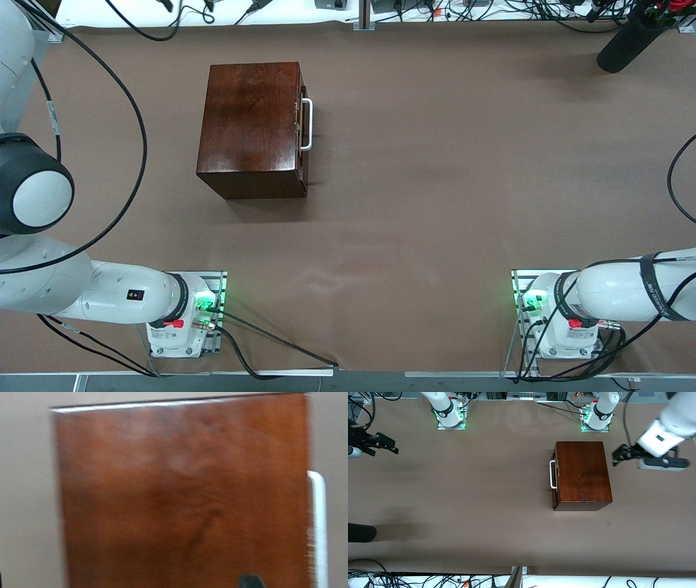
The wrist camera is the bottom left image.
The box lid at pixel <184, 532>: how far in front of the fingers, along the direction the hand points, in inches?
Estimated 9.2 inches.
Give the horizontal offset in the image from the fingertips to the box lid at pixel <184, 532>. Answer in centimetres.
Looks like 4.9 centimetres to the right.
